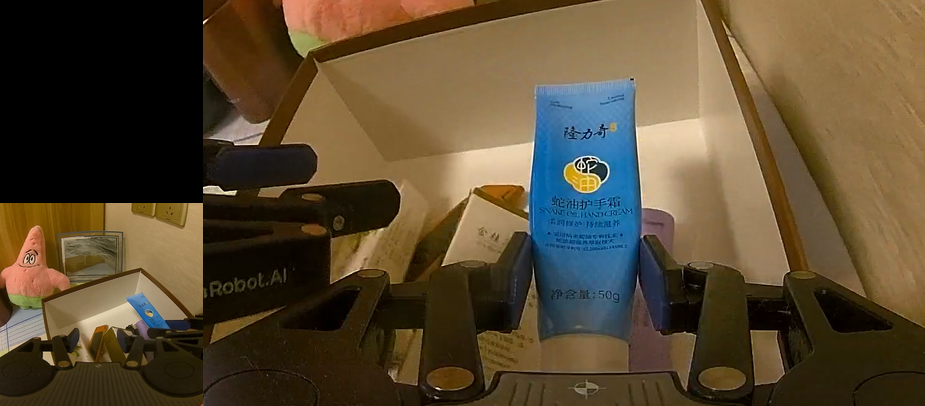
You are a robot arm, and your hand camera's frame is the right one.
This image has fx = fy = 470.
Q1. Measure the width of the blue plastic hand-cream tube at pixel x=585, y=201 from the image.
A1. It measures about 3.7 cm.

